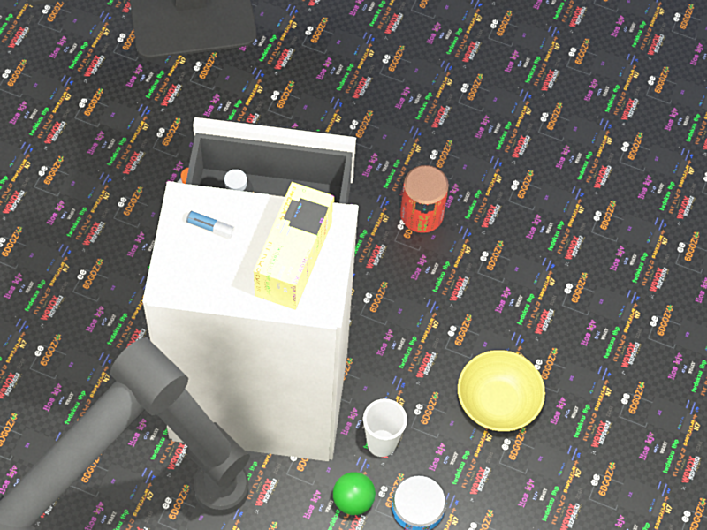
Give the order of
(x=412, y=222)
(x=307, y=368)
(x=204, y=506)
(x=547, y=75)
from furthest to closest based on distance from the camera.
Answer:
(x=547, y=75) > (x=412, y=222) > (x=204, y=506) > (x=307, y=368)

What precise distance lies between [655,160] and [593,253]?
0.22 metres

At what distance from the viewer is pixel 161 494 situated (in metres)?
2.58

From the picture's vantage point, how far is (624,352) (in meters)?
2.71

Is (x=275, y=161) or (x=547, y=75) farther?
(x=547, y=75)

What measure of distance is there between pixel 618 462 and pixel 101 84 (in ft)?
3.69

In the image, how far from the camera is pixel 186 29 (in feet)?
9.72

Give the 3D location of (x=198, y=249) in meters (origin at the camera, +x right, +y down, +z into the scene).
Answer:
(-0.209, -0.021, 2.201)

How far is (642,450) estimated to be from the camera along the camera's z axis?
2.63 meters

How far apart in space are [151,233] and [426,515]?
2.241ft

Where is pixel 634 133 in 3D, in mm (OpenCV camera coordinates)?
(500, -234, 2905)

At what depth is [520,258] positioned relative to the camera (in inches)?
109.65

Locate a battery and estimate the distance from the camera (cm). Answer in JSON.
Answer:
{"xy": [210, 224], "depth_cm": 219.9}

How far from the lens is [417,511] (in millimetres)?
2539

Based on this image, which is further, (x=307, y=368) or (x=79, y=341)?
(x=79, y=341)

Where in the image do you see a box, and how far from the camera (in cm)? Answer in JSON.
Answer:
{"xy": [293, 246], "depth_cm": 211.9}

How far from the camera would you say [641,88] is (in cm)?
294.9

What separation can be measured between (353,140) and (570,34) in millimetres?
840

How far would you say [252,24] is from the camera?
2972 millimetres
